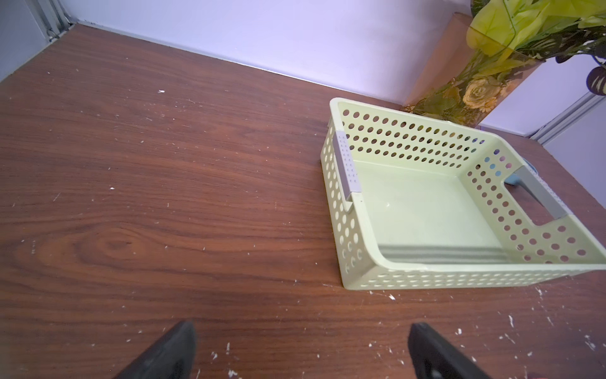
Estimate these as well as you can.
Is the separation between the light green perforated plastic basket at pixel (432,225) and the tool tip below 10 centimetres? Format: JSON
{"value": false}
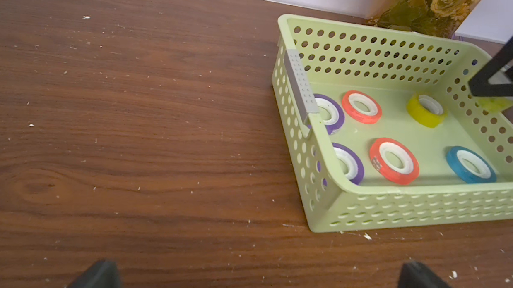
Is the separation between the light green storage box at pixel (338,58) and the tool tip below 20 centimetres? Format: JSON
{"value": false}
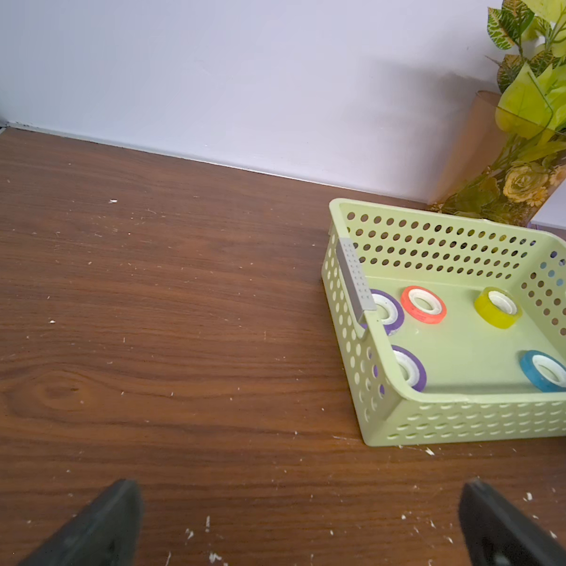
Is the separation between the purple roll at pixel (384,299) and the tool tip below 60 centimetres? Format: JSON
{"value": true}
